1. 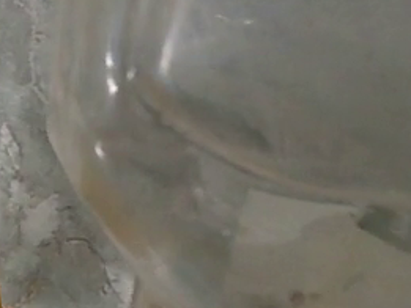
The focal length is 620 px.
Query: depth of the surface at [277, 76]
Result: 9.5 cm
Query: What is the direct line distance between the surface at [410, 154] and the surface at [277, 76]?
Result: 2.4 cm
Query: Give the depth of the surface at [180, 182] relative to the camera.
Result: 10.1 cm
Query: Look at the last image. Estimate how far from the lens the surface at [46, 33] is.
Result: 9.7 cm
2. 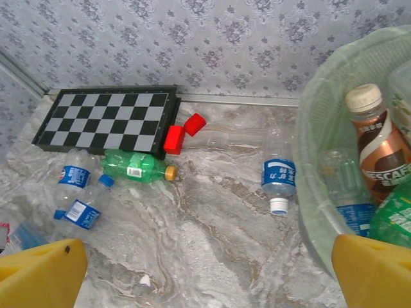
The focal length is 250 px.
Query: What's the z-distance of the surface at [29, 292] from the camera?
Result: 6.7 cm
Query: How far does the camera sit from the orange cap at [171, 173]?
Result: 51.5 cm
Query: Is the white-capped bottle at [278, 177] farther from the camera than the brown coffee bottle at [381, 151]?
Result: Yes
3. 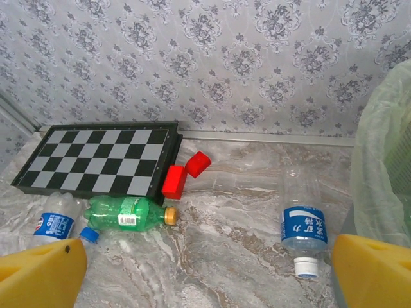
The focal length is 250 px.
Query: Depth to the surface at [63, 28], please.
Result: 45.8 cm
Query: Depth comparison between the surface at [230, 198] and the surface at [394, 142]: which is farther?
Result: The surface at [230, 198]
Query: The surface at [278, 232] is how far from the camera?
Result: 40.9 cm
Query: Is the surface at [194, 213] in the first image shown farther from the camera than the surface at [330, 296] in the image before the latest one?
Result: No
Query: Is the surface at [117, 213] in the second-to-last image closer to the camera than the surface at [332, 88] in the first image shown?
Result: No
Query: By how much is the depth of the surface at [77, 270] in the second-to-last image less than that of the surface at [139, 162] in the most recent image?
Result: 42.1 cm
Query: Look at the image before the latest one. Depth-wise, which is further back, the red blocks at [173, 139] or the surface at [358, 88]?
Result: The red blocks at [173, 139]
